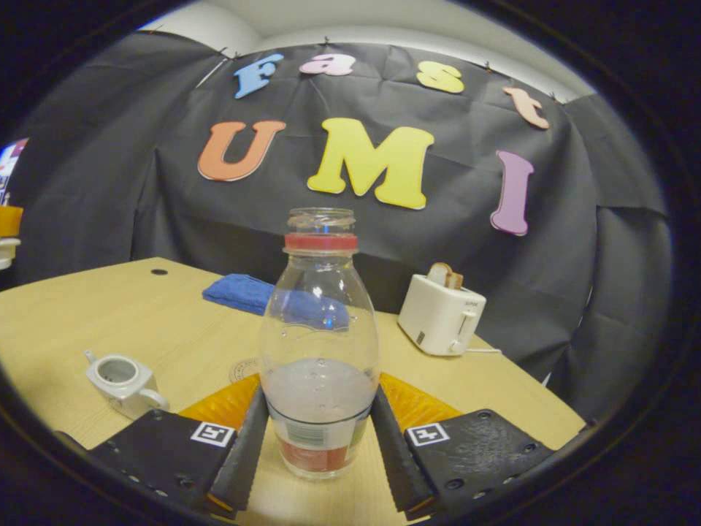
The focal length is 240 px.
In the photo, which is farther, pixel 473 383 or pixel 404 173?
pixel 404 173

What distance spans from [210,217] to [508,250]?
0.982 m

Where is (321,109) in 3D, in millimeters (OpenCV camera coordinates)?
(-82, -630, 673)

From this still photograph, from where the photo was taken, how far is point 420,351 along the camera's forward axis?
478 mm

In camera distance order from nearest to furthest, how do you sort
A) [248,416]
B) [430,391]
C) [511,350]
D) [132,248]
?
[248,416] < [430,391] < [511,350] < [132,248]

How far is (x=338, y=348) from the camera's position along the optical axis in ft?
0.298

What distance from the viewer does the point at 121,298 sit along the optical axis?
32.8cm

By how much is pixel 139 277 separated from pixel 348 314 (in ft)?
2.363

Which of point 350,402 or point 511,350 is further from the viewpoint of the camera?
point 511,350

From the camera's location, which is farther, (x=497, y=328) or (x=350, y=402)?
(x=497, y=328)

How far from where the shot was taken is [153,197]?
0.716 metres

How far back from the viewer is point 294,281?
3.77 inches

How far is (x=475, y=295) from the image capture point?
1.516 ft

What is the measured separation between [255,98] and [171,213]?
0.667 m

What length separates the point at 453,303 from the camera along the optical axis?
43.4 cm

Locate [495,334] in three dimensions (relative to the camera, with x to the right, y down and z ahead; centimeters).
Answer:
(48.2, 25.4, 62.9)

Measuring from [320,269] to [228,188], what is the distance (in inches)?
31.13

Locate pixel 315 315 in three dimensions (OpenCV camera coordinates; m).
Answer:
(-0.014, 0.024, 0.091)

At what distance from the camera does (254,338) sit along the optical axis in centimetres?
37.6

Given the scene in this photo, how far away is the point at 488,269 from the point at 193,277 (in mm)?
915

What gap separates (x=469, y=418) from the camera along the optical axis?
0.066m

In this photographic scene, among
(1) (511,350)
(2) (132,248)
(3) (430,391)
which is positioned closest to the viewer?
(3) (430,391)

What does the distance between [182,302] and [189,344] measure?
19.3 cm
